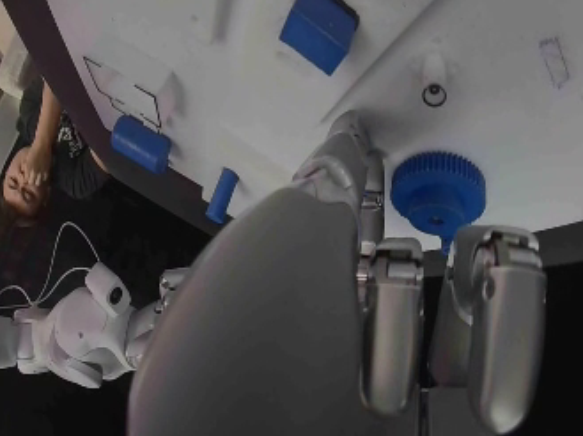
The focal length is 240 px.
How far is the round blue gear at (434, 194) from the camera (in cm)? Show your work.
Actual span ≈ 4.5 cm
Opposite edges: (411, 222), (466, 159)
Span in the image = √((466 − 411)² + (222 − 159)²) = 84 px
Distance = focal length × actual span ÷ span in the image = 240 × 4.5 ÷ 84 = 12.9 cm
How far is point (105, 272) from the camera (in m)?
0.242
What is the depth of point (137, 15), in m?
0.103
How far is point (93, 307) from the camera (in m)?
0.225
